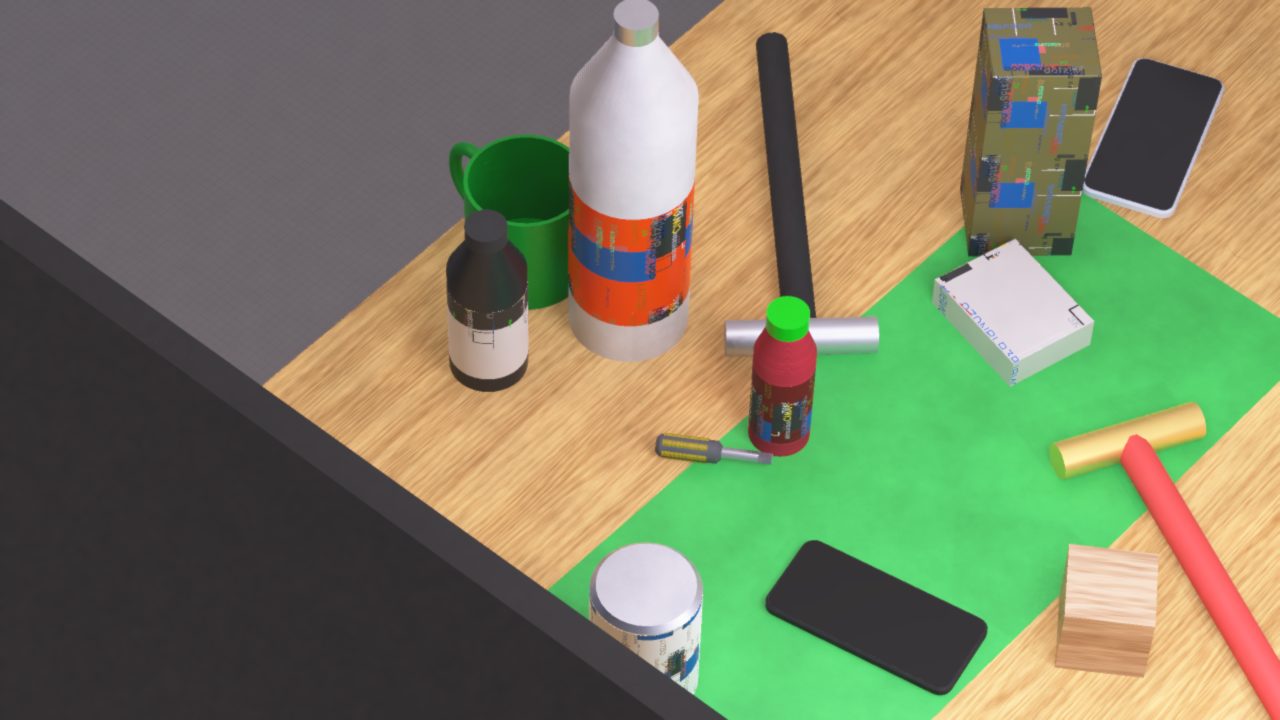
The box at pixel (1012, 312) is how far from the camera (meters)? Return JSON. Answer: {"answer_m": 2.58}
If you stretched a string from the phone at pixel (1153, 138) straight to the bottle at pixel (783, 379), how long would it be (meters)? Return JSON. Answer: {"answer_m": 0.43}
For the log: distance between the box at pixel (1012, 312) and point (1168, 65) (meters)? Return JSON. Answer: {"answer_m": 0.31}
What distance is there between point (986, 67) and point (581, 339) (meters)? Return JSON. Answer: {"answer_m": 0.35}
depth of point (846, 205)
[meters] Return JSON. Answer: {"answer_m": 2.68}
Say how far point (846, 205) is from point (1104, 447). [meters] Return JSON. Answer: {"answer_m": 0.30}
